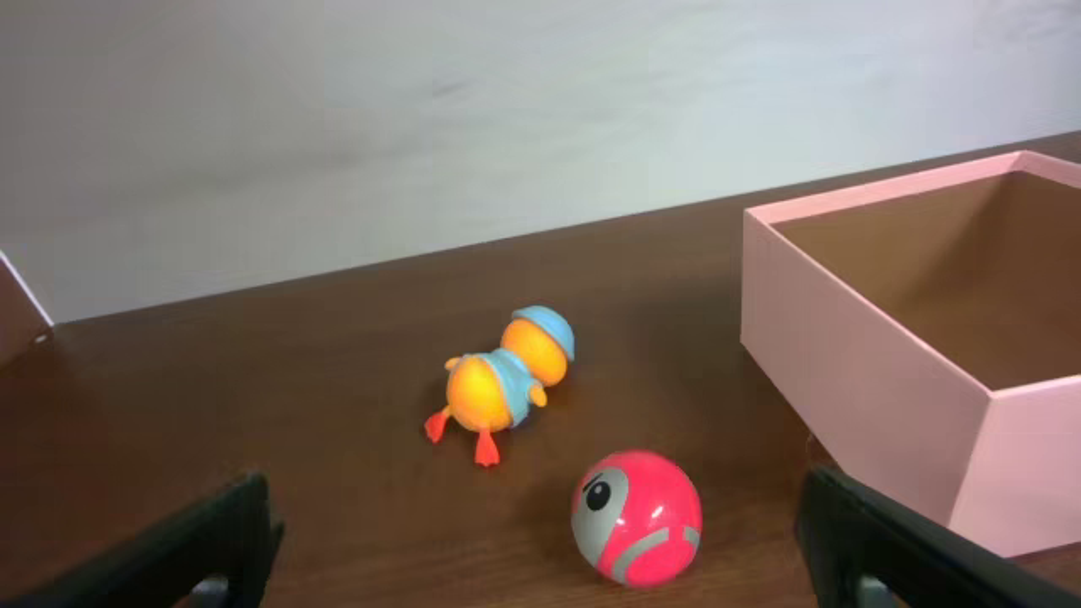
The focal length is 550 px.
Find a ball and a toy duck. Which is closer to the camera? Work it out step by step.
Ball: pixel (635, 512), depth ~ 22.5 cm
Toy duck: pixel (497, 380), depth ~ 33.6 cm
Depths: 22.5 < 33.6
Answer: ball
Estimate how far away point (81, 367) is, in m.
0.539
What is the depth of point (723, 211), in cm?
59.0
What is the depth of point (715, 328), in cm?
41.6
